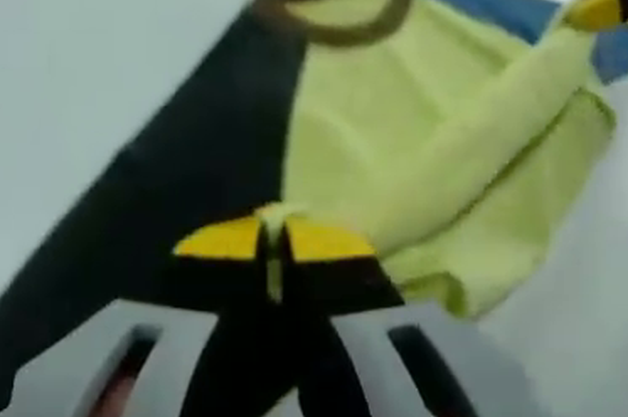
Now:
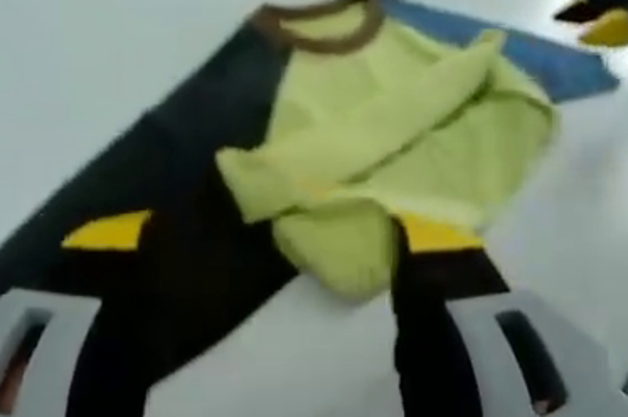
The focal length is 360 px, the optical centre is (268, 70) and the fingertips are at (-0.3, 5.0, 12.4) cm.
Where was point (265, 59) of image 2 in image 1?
[275, 56]
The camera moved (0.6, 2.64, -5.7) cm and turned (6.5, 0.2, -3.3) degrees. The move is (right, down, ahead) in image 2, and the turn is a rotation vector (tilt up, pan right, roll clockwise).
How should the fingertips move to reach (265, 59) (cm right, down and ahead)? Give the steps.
Same point in image 1: (275, 56)
Lens distortion: small
With the camera's turn undone = (275, 56) rotated by (-6.5, -0.2, 3.3) degrees = (273, 97)
Shift in y = 97 − 59 = 38 px
Pixels from centre = 97 − 70 = 27 px
Depth = (focal length × move down − pixels from centre × move ahead) / shift = (360 × 2.64 − 27 × (-5.7)) / 38 = (950.4 − (-153.9)) / 38 = 1104.3 / 38 = 29.1 cm
Right of the camera = (x − centre x) × depth / focal length = (265 − 268) × 29.1 / 360 = -0.2 cm
Down from the camera = (y − centre y) × depth / focal length = (59 − 70) × 29.1 / 360 = -0.9 cm
From the fingertips = (right, down, depth) − fingertips = (-0.2, -0.9, 29.1) − (-0.3, 5.0, 12.4) = (0.1, -5.9, 16.7) cm
Would closing now pinch that exact spot? no
